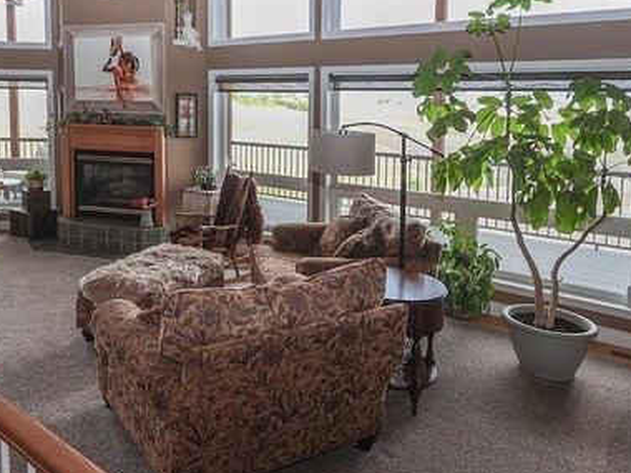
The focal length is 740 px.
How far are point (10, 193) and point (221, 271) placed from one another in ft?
16.5

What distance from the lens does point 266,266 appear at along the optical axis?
5.76 meters

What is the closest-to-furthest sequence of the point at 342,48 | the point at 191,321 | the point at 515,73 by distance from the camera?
the point at 191,321 < the point at 515,73 < the point at 342,48

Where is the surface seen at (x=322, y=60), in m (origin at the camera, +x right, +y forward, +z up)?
(0.06, 7.06, 1.67)

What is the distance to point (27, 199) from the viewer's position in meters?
8.48

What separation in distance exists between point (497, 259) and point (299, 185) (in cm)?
235

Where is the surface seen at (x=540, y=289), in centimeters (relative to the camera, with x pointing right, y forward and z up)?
(138, 476, -33)

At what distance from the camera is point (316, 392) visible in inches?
125

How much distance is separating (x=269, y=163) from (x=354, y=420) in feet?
15.6

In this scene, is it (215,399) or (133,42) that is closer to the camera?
(215,399)

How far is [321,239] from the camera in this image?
19.9 feet

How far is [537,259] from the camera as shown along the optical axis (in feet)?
20.0

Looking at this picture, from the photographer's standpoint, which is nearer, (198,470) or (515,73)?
(198,470)

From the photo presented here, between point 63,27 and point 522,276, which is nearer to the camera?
point 522,276

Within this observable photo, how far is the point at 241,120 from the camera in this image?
8.02m

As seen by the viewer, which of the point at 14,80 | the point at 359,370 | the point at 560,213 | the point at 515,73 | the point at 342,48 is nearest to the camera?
the point at 359,370

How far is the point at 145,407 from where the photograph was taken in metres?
2.98

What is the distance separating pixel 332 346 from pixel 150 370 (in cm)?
79

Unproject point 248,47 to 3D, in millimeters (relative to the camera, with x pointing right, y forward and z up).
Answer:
(-703, 7643, 1964)

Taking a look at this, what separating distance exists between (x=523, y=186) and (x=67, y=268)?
15.0 ft

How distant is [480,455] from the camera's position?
3655 millimetres

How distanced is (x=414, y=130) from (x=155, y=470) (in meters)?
4.42

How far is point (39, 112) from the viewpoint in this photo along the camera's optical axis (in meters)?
8.86
